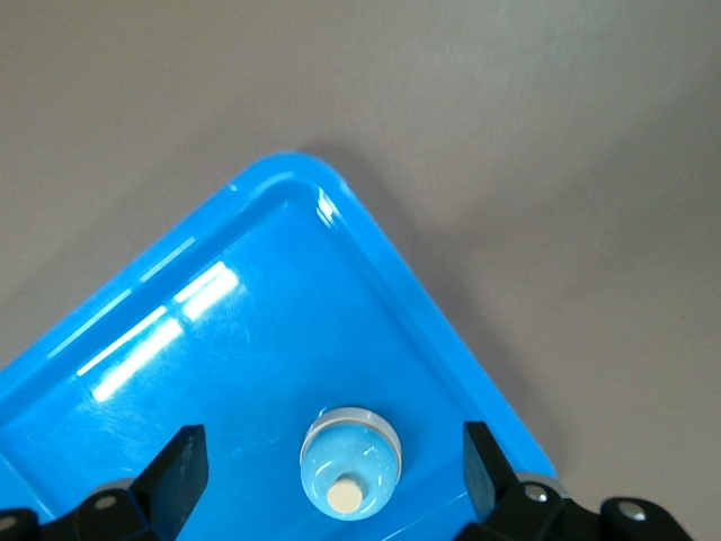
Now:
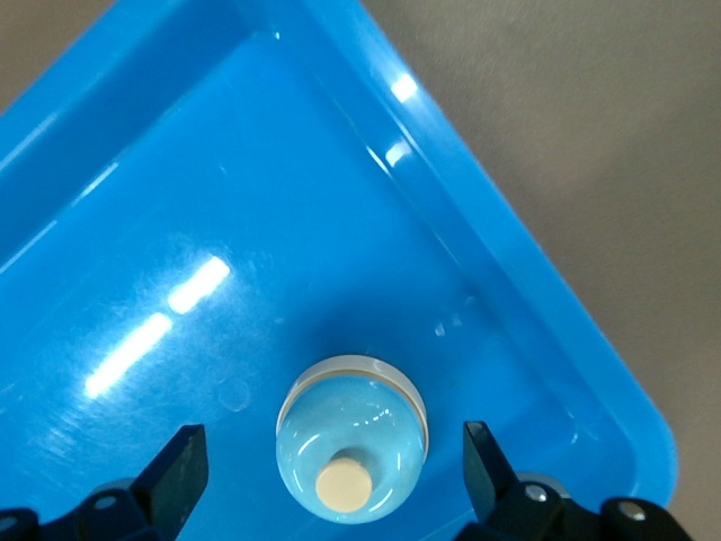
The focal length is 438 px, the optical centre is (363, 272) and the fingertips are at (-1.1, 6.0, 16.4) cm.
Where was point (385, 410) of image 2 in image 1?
[372, 447]
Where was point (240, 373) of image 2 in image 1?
[275, 417]
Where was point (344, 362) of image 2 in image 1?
[347, 413]
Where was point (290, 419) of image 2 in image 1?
[310, 451]
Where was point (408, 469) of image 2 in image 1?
[386, 485]
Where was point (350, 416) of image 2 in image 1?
[349, 450]
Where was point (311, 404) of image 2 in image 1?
[324, 442]
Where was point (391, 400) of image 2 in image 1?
[376, 441]
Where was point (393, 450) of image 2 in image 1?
[377, 473]
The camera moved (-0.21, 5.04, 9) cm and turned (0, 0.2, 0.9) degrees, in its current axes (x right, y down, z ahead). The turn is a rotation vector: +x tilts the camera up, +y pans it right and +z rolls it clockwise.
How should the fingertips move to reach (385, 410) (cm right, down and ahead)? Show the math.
In image 1: (372, 447)
Lens distortion: small
Without the rotation = (372, 447) rotated by (0, -0.2, -0.9) degrees = (373, 447)
Parallax in y = 447 − 410 = 37 px
Pixels from centre = 447 − 272 = 175 px
Depth = (focal length × move down − pixels from centre × move ahead) ÷ parallax = (438 × 5.04 − 175 × 9) ÷ 37 = (2207.52 − 1575) ÷ 37 = 632.52 ÷ 37 = 17.1 cm
Right of the camera = (x − centre x) × depth ÷ focal length = (385 − 363) × 17.1 ÷ 438 = 0.9 cm
Down from the camera = (y − centre y) × depth ÷ focal length = (410 − 272) × 17.1 ÷ 438 = 5.4 cm
From the fingertips = (right, down, depth) − fingertips = (0.9, 5.4, 17.1) − (-1.1, 6.0, 16.4) = (2.0, -0.6, 0.7) cm
Would closing now pinch that exact spot? maybe
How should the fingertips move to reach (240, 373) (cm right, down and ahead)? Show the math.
In image 1: (275, 417)
Lens distortion: small
Without the rotation = (275, 417) rotated by (0, -0.2, -0.9) degrees = (276, 418)
Parallax in y = 418 − 373 = 45 px
Pixels from centre = 418 − 272 = 146 px
Depth = (focal length × move down − pixels from centre × move ahead) ÷ parallax = (438 × 5.04 − 146 × 9) ÷ 45 = (2207.52 − 1314) ÷ 45 = 893.52 ÷ 45 = 19.9 cm
Right of the camera = (x − centre x) × depth ÷ focal length = (240 − 363) × 19.9 ÷ 438 = -5.6 cm
Down from the camera = (y − centre y) × depth ÷ focal length = (373 − 272) × 19.9 ÷ 438 = 4.6 cm
From the fingertips = (right, down, depth) − fingertips = (-5.6, 4.6, 19.9) − (-1.1, 6.0, 16.4) = (-4.5, -1.4, 3.5) cm
Would closing now pinch that exact spot? no
